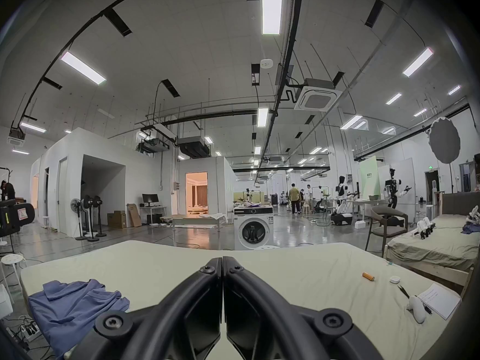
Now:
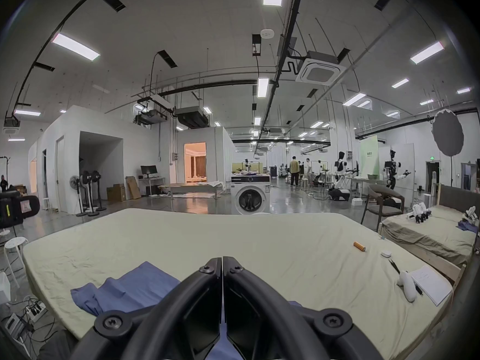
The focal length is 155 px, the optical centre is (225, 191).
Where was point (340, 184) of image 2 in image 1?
[341, 208]
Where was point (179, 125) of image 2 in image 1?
[181, 155]
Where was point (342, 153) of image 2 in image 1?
[342, 177]
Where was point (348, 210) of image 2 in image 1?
[352, 234]
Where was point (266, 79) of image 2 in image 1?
[266, 109]
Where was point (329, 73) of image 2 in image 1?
[326, 99]
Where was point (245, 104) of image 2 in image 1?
[245, 133]
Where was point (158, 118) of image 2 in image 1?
[161, 147]
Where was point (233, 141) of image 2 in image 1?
[234, 170]
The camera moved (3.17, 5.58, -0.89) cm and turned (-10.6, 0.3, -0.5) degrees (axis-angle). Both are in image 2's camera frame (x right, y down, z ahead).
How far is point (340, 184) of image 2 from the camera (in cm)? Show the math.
Same point in image 1: (341, 208)
Lens distortion: too large to triangulate
Depth ≈ 410.1 cm
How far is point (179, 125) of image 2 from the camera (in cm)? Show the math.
Same point in image 1: (181, 155)
Lens distortion: too large to triangulate
Depth ≈ 732.8 cm
